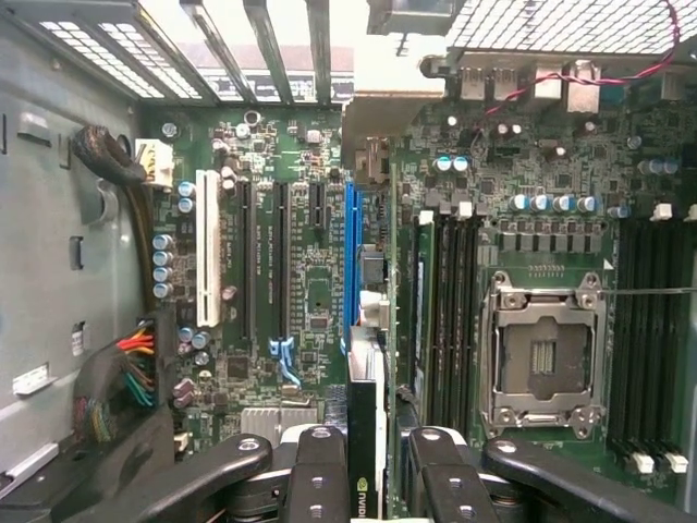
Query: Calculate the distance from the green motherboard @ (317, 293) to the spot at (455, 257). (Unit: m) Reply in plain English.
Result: I'd say 0.08 m.
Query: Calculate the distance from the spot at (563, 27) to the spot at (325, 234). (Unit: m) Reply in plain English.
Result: I'd say 0.15 m.
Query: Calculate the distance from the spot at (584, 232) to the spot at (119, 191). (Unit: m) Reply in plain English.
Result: I'd say 0.26 m.
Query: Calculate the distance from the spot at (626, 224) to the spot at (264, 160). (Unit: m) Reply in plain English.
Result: I'd say 0.21 m.
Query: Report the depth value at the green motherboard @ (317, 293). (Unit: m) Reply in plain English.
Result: Roughly 0.25 m.
